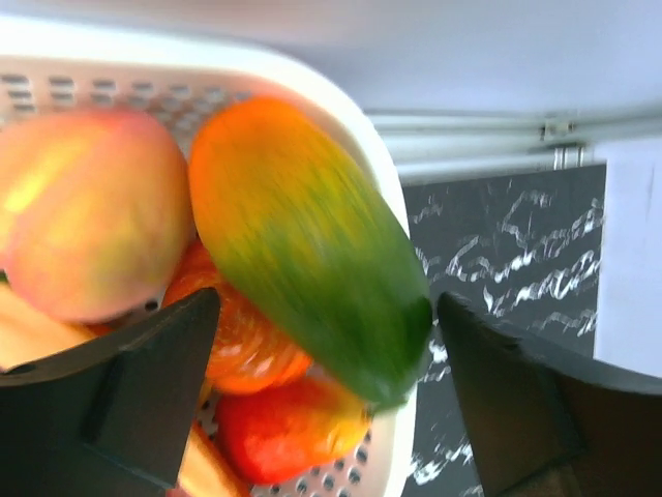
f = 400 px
If someone looks at a mirrored copy of this photo, which side, right or left, should they search for the white basket at <58, 66>?
=> right
Which vertical line of a 3x3 composition grid lies closer to the white basket at <58, 66>: left or right?
=> left
